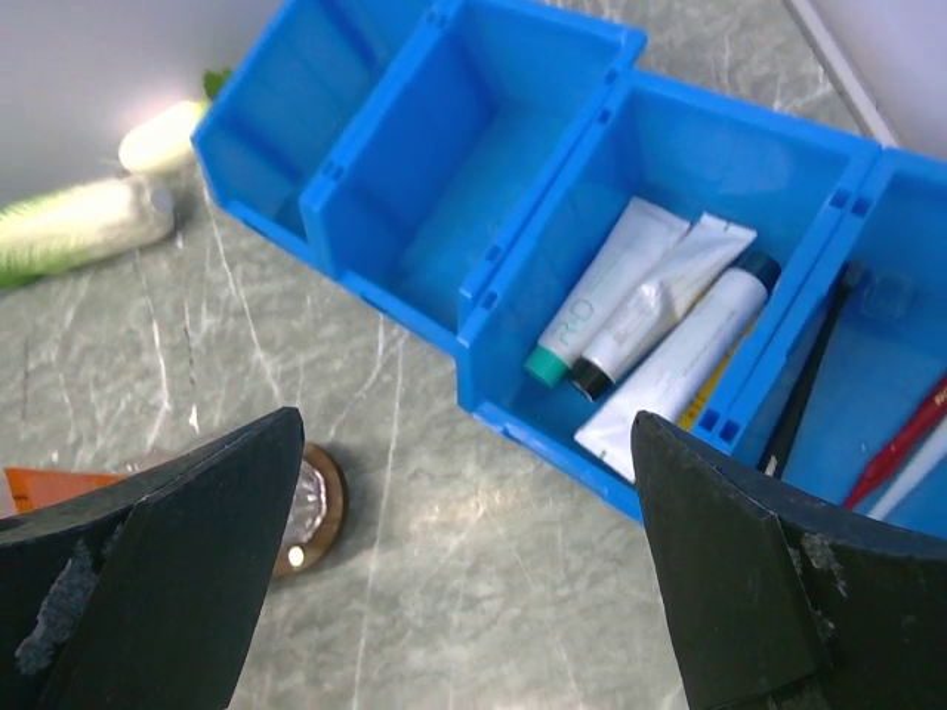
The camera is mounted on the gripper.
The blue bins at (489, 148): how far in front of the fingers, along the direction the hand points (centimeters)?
That'd be 38.3 centimeters.
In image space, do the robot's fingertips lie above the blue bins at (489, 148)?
No.
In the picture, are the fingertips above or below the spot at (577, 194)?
In the picture, the fingertips are below the spot at (577, 194).
